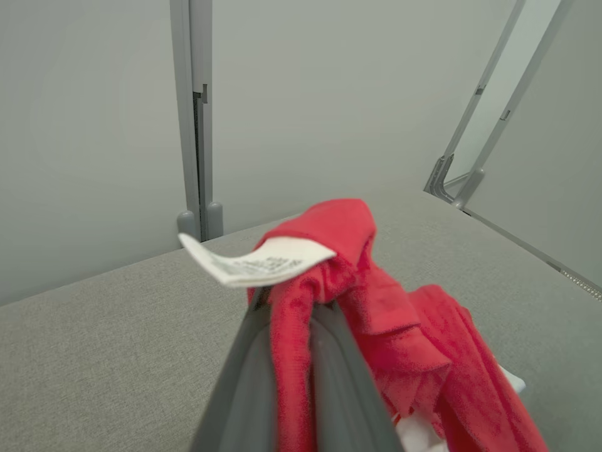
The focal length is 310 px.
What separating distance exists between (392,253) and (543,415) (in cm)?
24.8

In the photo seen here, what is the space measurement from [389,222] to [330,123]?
0.35 m

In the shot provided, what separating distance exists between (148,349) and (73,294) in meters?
0.14

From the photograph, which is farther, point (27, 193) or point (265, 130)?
point (265, 130)

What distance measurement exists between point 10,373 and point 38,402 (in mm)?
46

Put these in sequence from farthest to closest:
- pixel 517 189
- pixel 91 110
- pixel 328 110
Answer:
pixel 517 189
pixel 328 110
pixel 91 110

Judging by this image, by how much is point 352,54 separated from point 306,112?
16.6 cm

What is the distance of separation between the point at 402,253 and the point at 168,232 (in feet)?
1.59

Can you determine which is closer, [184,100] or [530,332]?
[530,332]

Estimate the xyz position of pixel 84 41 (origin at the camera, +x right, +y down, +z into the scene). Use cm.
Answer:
(-29.4, -25.0, 40.0)

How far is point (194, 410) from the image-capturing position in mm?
255

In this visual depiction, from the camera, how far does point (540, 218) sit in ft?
2.99

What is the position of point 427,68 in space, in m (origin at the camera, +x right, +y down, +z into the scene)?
(0.367, -0.454, 0.877)

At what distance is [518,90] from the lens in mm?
889

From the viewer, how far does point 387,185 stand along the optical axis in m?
1.14

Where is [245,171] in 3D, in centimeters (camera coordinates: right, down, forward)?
(-12.8, -12.5, 71.3)

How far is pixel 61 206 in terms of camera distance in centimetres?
50.1

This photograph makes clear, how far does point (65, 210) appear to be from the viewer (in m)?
0.51

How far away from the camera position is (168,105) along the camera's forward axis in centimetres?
52.1

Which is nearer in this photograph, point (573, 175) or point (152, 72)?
point (152, 72)

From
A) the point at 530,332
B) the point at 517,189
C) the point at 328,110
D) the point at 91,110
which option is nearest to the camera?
the point at 530,332

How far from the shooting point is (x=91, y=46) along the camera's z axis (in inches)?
16.07

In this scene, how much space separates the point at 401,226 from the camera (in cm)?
54.9
